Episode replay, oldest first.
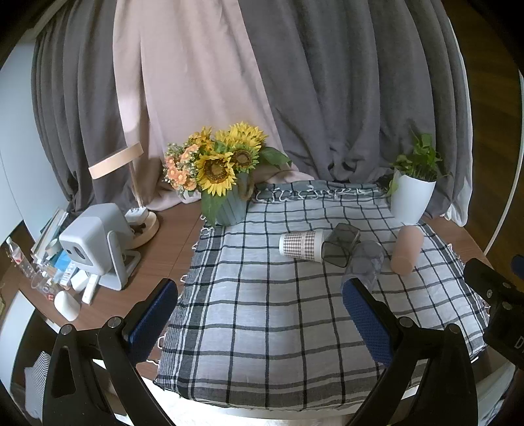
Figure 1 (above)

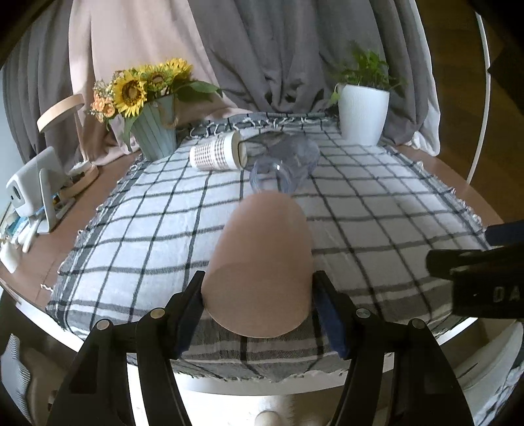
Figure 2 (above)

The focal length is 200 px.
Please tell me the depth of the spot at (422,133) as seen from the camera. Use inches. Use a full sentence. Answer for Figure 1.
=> The camera is separated from the spot at (422,133) by 16.5 in.
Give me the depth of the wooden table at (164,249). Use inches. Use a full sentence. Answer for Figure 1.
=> Relative to the camera, the wooden table at (164,249) sits at a depth of 20.7 in.
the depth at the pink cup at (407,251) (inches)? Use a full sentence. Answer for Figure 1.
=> In camera coordinates, the pink cup at (407,251) has a depth of 13.5 in.
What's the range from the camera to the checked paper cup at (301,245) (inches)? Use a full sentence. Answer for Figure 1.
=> The checked paper cup at (301,245) is at a depth of 16.2 in.
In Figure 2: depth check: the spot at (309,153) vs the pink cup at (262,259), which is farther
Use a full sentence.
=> Between the pink cup at (262,259) and the spot at (309,153), the one that lies farther from the camera is the spot at (309,153).
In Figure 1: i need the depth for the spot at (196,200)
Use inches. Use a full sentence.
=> Measured from the camera, the spot at (196,200) is 28.9 in away.
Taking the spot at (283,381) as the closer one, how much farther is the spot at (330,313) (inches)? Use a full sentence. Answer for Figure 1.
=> The distance from the camera to the spot at (330,313) minus the distance to the spot at (283,381) comes out to 3.5 in.
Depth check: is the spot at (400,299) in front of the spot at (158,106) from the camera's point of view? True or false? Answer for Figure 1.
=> true
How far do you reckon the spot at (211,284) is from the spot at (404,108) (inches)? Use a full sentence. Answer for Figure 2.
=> Taking depth into account, the spot at (211,284) and the spot at (404,108) are 24.9 in apart.
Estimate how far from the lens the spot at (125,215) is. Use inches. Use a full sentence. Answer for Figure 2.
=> The spot at (125,215) is at a depth of 11.4 in.
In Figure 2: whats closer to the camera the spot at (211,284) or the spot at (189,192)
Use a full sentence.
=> The spot at (211,284) and the spot at (189,192) differ in depth, and the closer of them is the spot at (211,284).
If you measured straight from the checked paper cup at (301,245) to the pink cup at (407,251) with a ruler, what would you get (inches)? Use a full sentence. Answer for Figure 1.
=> The Euclidean distance from the checked paper cup at (301,245) to the pink cup at (407,251) measures 9.4 in.
